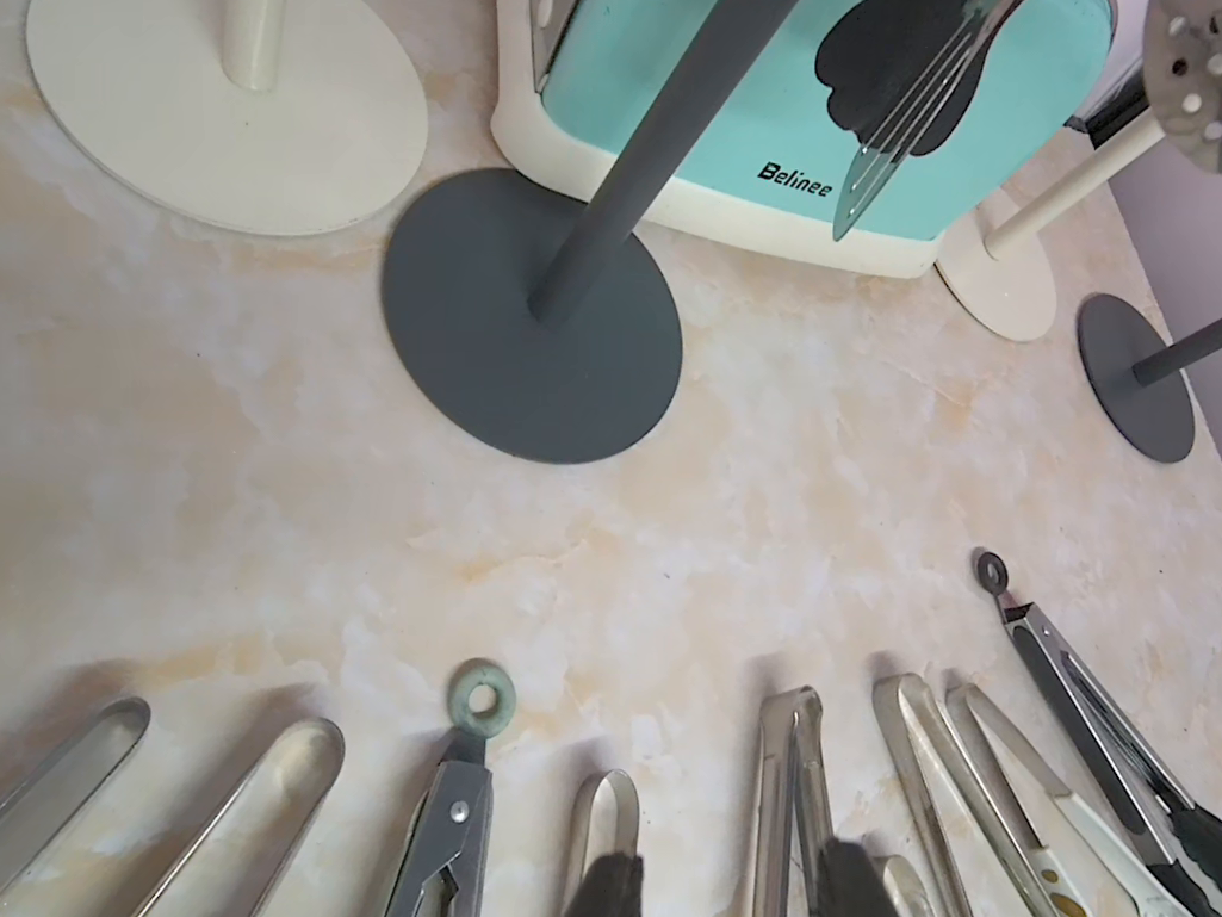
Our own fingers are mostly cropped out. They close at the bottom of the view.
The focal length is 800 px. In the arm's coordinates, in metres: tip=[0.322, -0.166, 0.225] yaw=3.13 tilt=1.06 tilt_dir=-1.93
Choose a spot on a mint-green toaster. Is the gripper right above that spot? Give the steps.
Mint-green toaster: at (597, 29)
Where the gripper would land: (388, 902)
Offset right in the picture ~ 0.011 m
Offset up in the picture ~ 0.287 m
Picture right, in the arm's axes = (cos(yaw), sin(yaw)) = (cos(3.13), sin(3.13)) = (-1.000, 0.012)
Picture up, in the arm's axes = (-sin(yaw), cos(yaw)) = (-0.012, -1.000)
Move = offset right * picture right + offset up * picture up = 0.011 * (-1.000, 0.012) + 0.287 * (-0.012, -1.000) = (-0.014, -0.287) m
Goal = tip + move = (0.322, -0.166) + (-0.014, -0.287) = (0.308, -0.453) m
Distance to move = sqrt((-0.014)**2 + (-0.287)**2) = 0.287 m
Lined up (within 0.02 m)? 0.287 >= 0.02, so no
